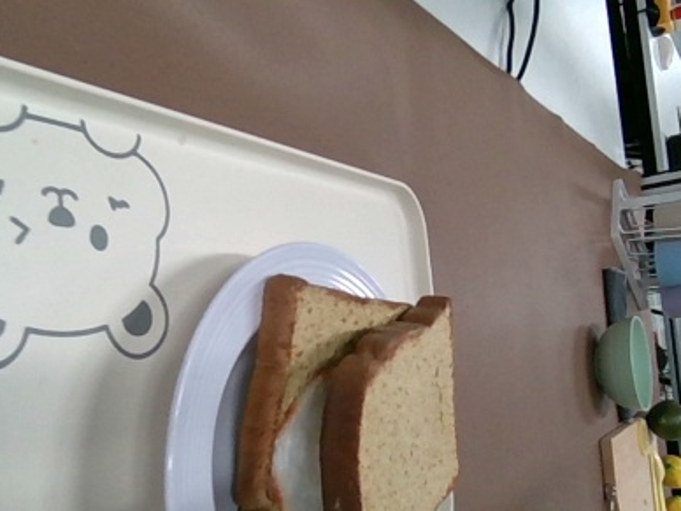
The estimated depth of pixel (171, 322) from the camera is 31.3 cm.
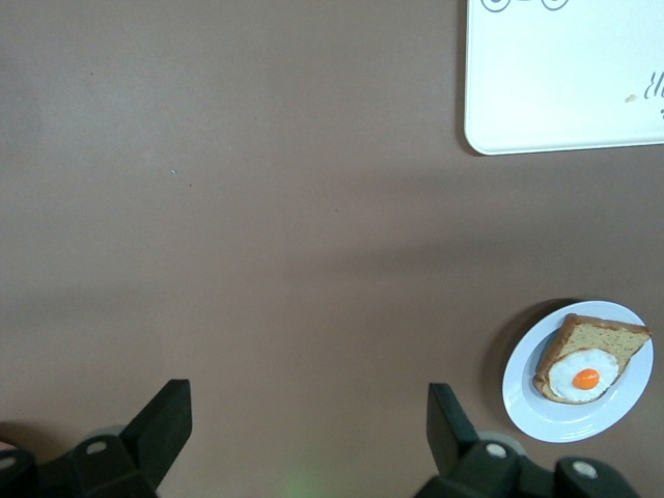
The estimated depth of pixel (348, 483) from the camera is 59.3 cm.
